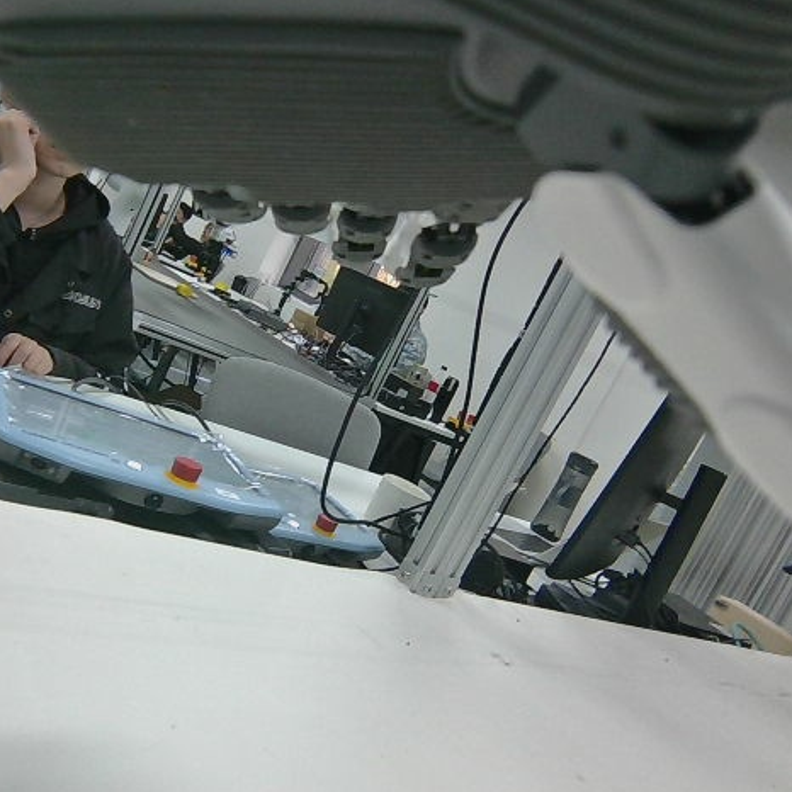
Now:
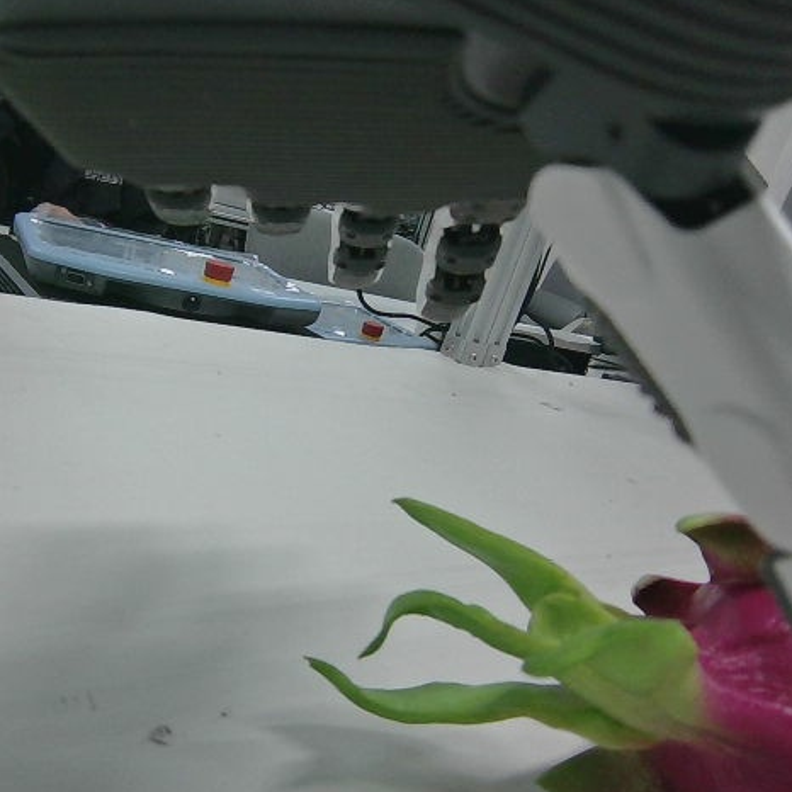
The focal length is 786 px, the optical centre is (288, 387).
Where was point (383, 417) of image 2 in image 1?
[339, 685]
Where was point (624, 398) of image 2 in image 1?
[568, 638]
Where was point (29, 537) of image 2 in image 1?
out of view
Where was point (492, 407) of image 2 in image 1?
[444, 661]
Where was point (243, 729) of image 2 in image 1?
out of view
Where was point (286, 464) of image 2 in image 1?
[241, 774]
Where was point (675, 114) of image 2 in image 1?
on the gripper
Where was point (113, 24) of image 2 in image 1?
on the gripper
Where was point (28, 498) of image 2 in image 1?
out of view
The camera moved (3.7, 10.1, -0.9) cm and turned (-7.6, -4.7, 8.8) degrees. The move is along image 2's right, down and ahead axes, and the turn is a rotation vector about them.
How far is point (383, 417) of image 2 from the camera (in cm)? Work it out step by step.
Same point in image 1: (339, 685)
Lens distortion: small
With the camera's turn undone = (339, 685) rotated by (7.6, 4.7, -8.8) degrees = (437, 558)
Parallax in y = 558 - 417 = 141 px
Pixels from centre = 558 - 387 = 171 px
Depth = (focal length · move down - pixels from centre · move ahead) / parallax = (786 · 10.1 - 171 · (-0.9)) / 141 = (7938.6 - (-153.9)) / 141 = 8092.5 / 141 = 57.4 cm
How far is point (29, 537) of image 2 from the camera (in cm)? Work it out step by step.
Same point in image 1: out of view, so can't triangulate
Depth by eye ≈ 30.0 cm
